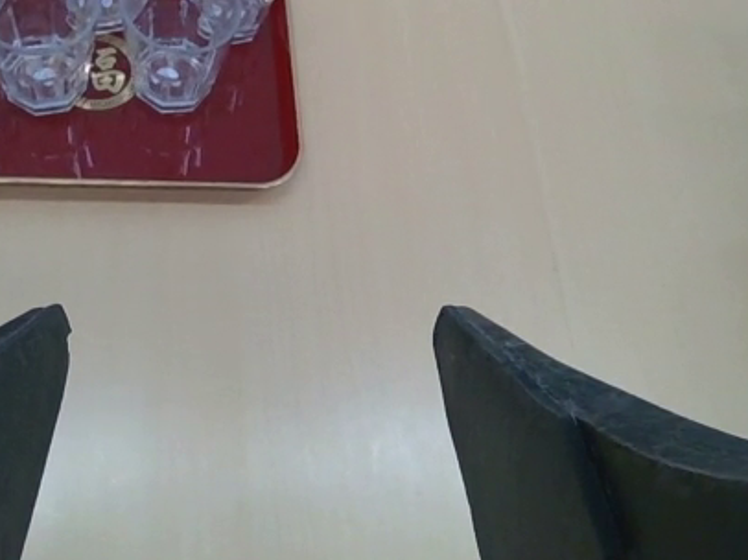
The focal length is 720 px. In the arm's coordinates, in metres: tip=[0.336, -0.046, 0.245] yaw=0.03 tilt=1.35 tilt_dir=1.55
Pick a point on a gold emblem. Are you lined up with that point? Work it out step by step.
Gold emblem: at (111, 70)
Spot straight below the gripper: (175, 478)
Offset right in the picture ~ -0.051 m
Offset up in the picture ~ 0.232 m
Picture right, in the arm's axes = (cos(yaw), sin(yaw)) = (cos(0.03), sin(0.03)) = (1.000, 0.030)
Picture up, in the arm's axes = (-sin(yaw), cos(yaw)) = (-0.030, 1.000)
Move = offset right * picture right + offset up * picture up = -0.051 * (1.000, 0.030) + 0.232 * (-0.030, 1.000) = (-0.058, 0.230) m
New position = tip + move = (0.336, -0.046) + (-0.058, 0.230) = (0.278, 0.184) m
Length of the move = sqrt((-0.058)**2 + 0.230**2) = 0.237 m
Lined up (within 0.02 m)? 0.237 >= 0.02, so no
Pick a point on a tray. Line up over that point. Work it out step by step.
Tray: at (260, 150)
Spot straight below the gripper: (175, 478)
Offset right in the picture ~ 0.040 m
Offset up in the picture ~ 0.187 m
Picture right, in the arm's axes = (cos(yaw), sin(yaw)) = (cos(0.03), sin(0.03)) = (1.000, 0.030)
Picture up, in the arm's axes = (-sin(yaw), cos(yaw)) = (-0.030, 1.000)
Move = offset right * picture right + offset up * picture up = 0.040 * (1.000, 0.030) + 0.187 * (-0.030, 1.000) = (0.034, 0.188) m
New position = tip + move = (0.336, -0.046) + (0.034, 0.188) = (0.370, 0.142) m
Length of the move = sqrt(0.034**2 + 0.188**2) = 0.191 m
Already lined up (within 0.02 m)? 0.191 >= 0.02, so no
